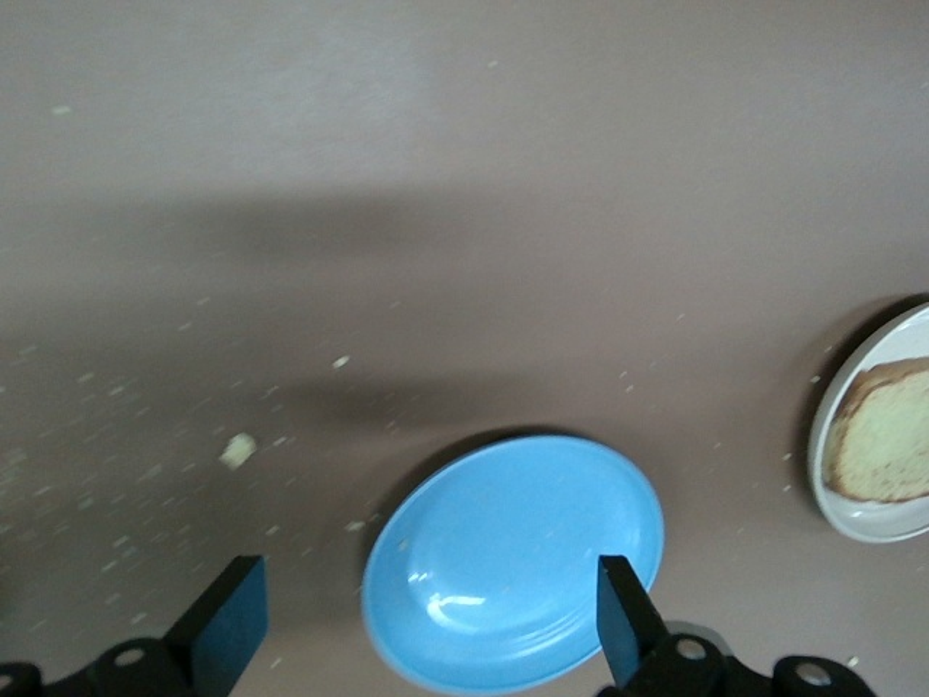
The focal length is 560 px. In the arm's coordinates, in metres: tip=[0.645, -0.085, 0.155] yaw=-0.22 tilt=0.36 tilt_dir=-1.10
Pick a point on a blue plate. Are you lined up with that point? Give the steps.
Blue plate: at (479, 591)
Spot straight below the gripper: (380, 364)
Gap right in the image ≈ 0.054 m
Gap up in the image ≈ -0.166 m
Image right, in the arm's axes = (cos(yaw), sin(yaw)) = (cos(-0.22), sin(-0.22)) = (0.976, -0.218)
Image up, in the arm's axes = (-sin(yaw), cos(yaw)) = (0.218, 0.976)
Move = gap right × image right + gap up × image up = 0.054 × (0.976, -0.218) + (-0.166) × (0.218, 0.976) = (0.017, -0.174) m
Target = tip + move = (0.645, -0.085) + (0.017, -0.174) = (0.662, -0.259) m
Length of the move = √(0.017² + (-0.174)²) = 0.175 m
Lined up (within 0.02 m)? 0.175 ≥ 0.02, so no
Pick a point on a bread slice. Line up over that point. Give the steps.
Bread slice: at (876, 461)
Spot straight below the gripper: (380, 364)
Gap right in the image ≈ 0.361 m
Gap up in the image ≈ -0.113 m
Image right, in the arm's axes = (cos(yaw), sin(yaw)) = (cos(-0.22), sin(-0.22)) = (0.976, -0.218)
Image up, in the arm's axes = (-sin(yaw), cos(yaw)) = (0.218, 0.976)
Move = gap right × image right + gap up × image up = 0.361 × (0.976, -0.218) + (-0.113) × (0.218, 0.976) = (0.328, -0.189) m
Target = tip + move = (0.645, -0.085) + (0.328, -0.189) = (0.973, -0.274) m
Length of the move = √(0.328² + (-0.189)²) = 0.379 m
Lined up before moving (within 0.02 m)? 0.379 ≥ 0.02, so no
